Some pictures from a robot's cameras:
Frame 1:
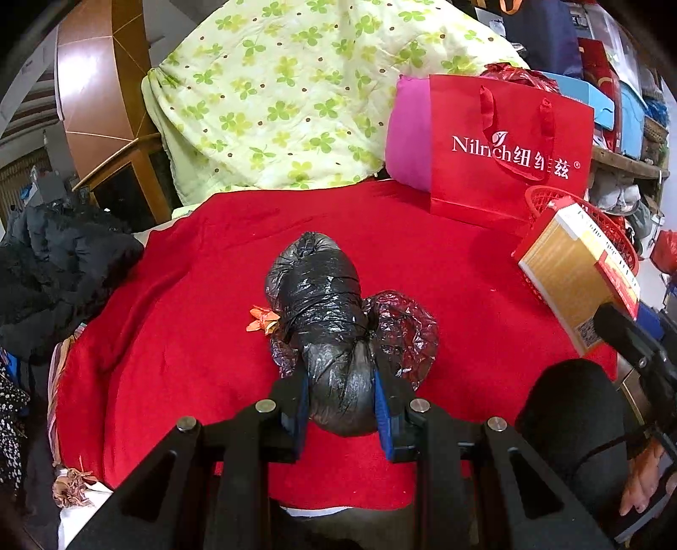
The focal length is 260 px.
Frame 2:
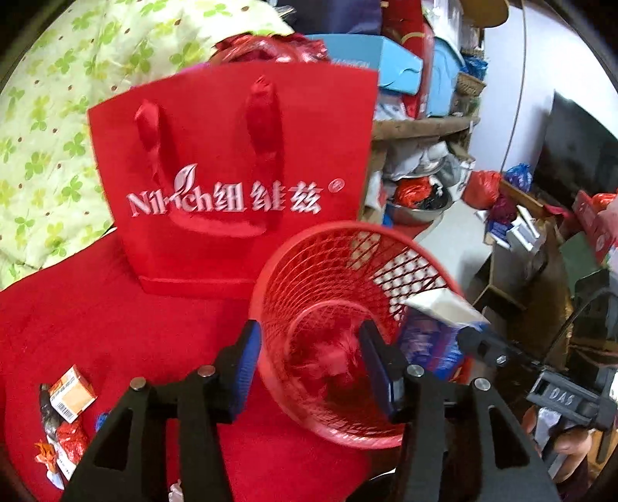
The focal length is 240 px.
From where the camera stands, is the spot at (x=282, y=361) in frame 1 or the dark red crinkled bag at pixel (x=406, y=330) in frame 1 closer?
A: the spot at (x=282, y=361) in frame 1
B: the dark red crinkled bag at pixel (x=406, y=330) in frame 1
A
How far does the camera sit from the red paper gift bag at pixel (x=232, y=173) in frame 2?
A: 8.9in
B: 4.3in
A
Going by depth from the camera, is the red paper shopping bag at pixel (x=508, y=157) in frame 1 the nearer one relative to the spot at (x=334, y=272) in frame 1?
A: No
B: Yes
A
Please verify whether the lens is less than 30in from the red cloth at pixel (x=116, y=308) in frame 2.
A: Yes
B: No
A
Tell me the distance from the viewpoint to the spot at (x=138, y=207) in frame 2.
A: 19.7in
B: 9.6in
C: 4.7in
B
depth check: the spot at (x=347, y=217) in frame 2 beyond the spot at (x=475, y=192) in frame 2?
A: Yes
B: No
B
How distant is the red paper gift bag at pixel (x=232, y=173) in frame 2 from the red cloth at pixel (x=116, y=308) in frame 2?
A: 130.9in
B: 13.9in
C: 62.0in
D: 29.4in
B
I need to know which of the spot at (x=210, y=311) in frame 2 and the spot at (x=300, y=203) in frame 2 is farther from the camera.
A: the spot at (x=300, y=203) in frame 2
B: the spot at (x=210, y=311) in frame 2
B
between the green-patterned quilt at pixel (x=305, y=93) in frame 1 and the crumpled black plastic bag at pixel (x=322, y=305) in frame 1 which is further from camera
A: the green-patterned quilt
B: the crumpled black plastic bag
A
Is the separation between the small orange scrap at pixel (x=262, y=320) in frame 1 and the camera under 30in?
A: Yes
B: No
A
